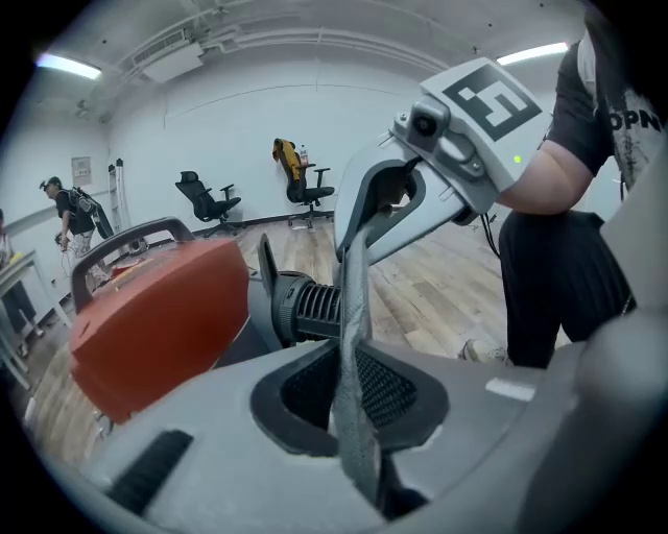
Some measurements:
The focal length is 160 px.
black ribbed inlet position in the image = (311, 309)
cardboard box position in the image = Cardboard box not found
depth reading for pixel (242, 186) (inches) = 84
